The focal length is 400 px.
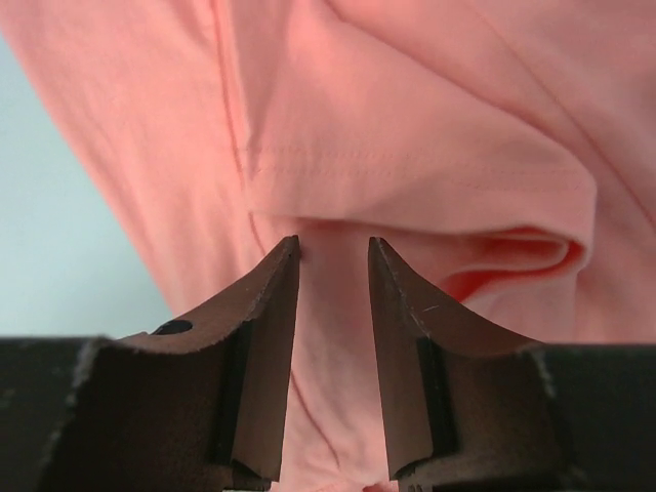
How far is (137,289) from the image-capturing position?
20.5 centimetres

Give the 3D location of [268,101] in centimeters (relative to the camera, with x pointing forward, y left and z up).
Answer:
(16.7, 2.6, 5.0)

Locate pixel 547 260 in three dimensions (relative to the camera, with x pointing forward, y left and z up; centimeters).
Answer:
(15.4, -8.0, -1.3)

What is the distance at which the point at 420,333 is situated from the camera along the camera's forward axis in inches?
3.14

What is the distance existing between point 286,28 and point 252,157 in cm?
5.1

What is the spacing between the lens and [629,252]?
154mm

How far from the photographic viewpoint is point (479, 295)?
0.524 feet

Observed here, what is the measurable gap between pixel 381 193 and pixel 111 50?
0.427 feet

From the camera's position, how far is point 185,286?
0.190 metres

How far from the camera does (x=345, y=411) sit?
0.186 metres

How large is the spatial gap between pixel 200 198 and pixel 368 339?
0.097 metres

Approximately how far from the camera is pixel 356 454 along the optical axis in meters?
0.192

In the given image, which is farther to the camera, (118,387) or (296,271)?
(296,271)

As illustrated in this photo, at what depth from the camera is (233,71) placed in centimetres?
16.7

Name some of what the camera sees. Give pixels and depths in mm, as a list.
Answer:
- pink t-shirt [410,103]: 158 mm

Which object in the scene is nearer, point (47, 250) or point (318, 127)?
point (318, 127)

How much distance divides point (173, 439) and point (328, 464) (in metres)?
0.168

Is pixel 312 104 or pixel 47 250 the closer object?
pixel 312 104
